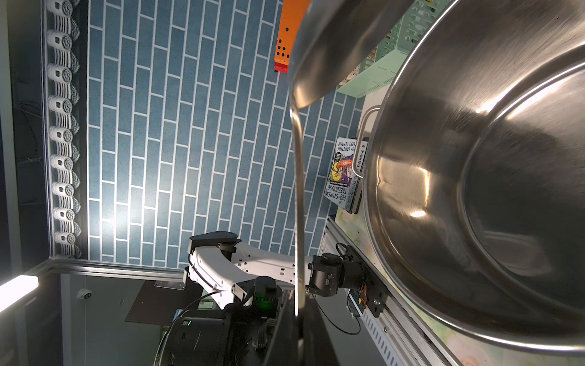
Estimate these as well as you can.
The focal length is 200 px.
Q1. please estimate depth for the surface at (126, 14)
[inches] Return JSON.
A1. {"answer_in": 22.0}

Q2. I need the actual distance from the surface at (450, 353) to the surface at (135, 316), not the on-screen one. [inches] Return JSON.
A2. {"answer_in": 36.3}

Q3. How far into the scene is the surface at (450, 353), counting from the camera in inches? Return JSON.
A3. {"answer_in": 12.1}

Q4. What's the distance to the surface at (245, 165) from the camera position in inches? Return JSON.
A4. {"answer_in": 28.1}

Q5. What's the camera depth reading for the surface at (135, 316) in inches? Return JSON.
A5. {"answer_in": 28.6}

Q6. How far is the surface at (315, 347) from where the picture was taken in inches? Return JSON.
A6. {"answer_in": 2.6}

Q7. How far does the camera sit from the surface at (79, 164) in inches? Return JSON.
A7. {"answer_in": 24.7}

